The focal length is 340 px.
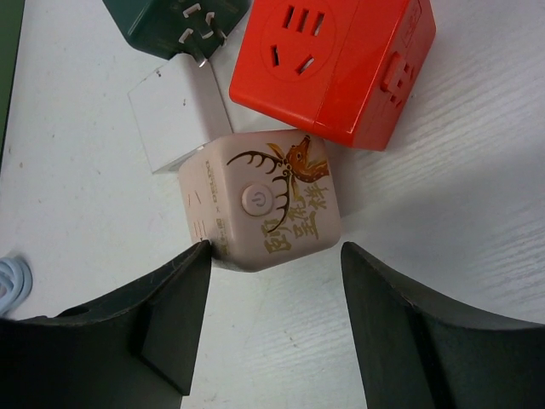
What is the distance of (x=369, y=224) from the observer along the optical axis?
17.9 centimetres

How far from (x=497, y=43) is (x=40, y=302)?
1.488 feet

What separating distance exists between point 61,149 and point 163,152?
0.17 metres

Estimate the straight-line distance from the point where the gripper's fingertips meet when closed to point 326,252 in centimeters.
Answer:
5.2

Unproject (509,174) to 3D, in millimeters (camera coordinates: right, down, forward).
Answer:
(101, -16, 146)

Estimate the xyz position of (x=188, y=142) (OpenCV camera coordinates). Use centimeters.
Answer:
(-5.3, -3.9, 19.7)

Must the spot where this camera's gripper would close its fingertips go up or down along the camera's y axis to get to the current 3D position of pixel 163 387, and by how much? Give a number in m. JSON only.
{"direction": "down", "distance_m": 0.031}

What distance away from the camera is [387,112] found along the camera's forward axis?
13.8 centimetres

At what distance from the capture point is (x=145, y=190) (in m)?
0.26

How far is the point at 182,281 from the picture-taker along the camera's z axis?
108 mm

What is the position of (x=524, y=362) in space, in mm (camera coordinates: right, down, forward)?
(32, 20, 43)

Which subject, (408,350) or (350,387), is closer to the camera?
(408,350)

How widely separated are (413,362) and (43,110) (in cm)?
37.3

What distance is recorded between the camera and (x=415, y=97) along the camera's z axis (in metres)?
0.16

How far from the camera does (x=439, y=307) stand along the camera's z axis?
0.08 m

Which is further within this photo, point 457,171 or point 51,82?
point 51,82

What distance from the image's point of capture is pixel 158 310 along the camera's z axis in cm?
8.7

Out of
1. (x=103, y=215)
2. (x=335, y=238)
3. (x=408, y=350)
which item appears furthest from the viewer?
(x=103, y=215)

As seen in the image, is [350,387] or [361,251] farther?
[350,387]

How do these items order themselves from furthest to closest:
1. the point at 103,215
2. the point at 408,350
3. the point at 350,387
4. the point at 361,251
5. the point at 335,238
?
1. the point at 103,215
2. the point at 350,387
3. the point at 335,238
4. the point at 361,251
5. the point at 408,350

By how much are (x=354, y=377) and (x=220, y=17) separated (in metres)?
0.22

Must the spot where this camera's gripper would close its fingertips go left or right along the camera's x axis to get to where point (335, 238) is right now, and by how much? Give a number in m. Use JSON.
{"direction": "right", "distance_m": 0.026}

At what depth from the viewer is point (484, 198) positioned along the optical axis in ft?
0.50

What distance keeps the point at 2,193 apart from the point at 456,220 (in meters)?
0.45

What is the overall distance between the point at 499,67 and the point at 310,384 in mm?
198

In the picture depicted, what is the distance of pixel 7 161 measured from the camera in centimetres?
36.1

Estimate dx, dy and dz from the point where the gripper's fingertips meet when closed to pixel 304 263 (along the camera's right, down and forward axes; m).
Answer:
(0.016, 0.014, 0.051)
